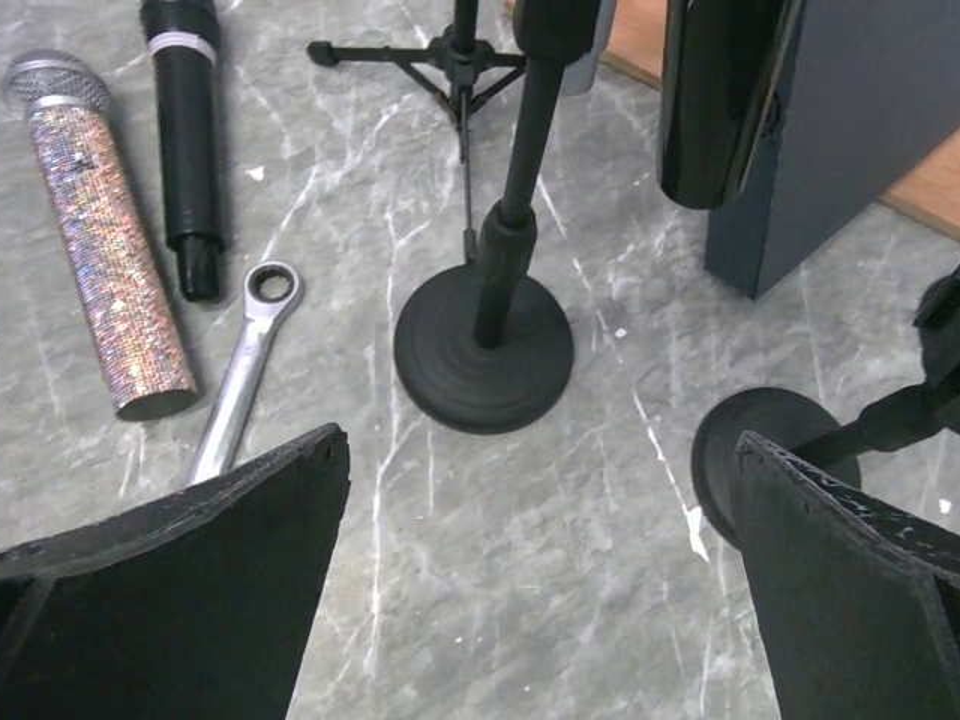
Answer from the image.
Which side edge, right or left, could the black microphone near column 189, row 164 reach with the shorter sideways trip?
Options: right | left
Answer: left
After mirroring the image top-to-bottom, is the glitter microphone near column 56, row 89 on the right or left side?
Options: right | left
Answer: left
